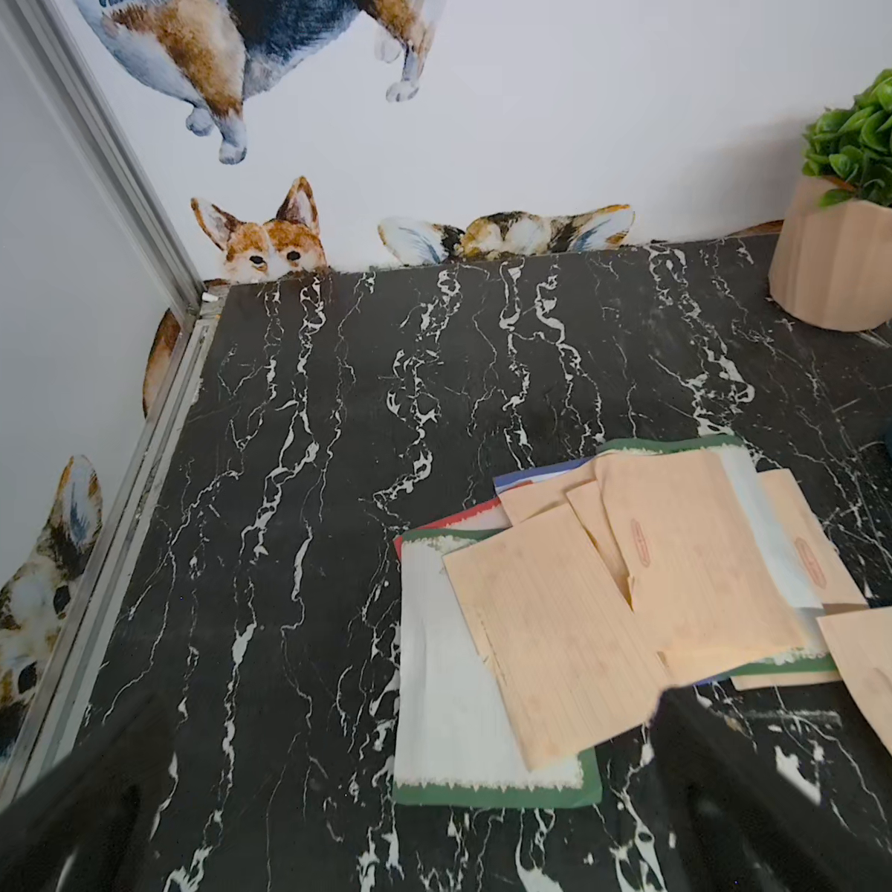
Quick check: fingertips to the stationery paper at (576, 670), along the approach axis, how far? In cm, please. Tell me briefly.
Answer: 15.7cm in the pointing direction.
Should the end effector go left or right so it's aligned with the stationery paper at (576, 670)? Answer in a sentence.
Answer: That's right.
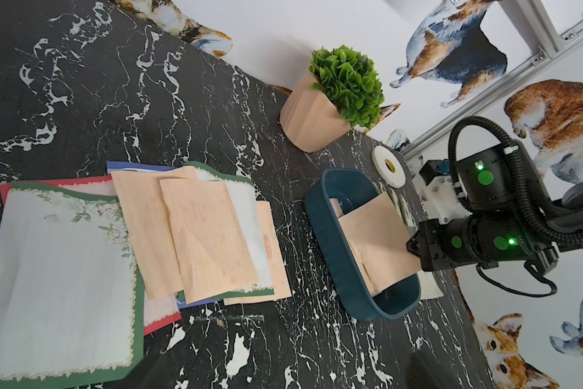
Quick check: fingertips to the stationery paper at (55, 334), along the approach axis, how far? In cm, please. Tell me briefly.
Answer: 11.0cm in the pointing direction.
Should the end effector go left or right so it's aligned with the stationery paper at (55, 334)? Answer in a sentence.
Answer: That's left.
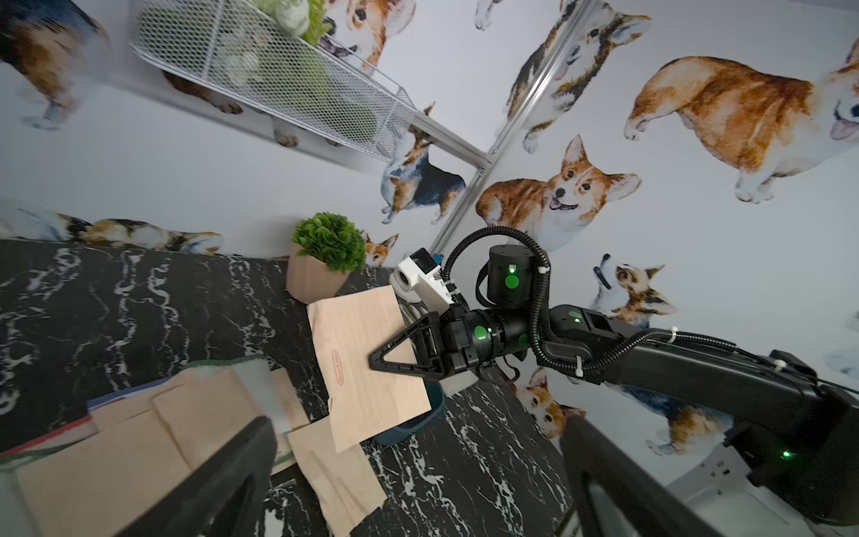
Quick check: fingertips to the stationery paper at (374, 399), along the approach axis, how far? In cm, please. Tell me briefly.
Answer: 15.5cm in the pointing direction.
Should the end effector go left or right so it's aligned with the stationery paper at (374, 399)? Answer in a sentence.
Answer: That's left.
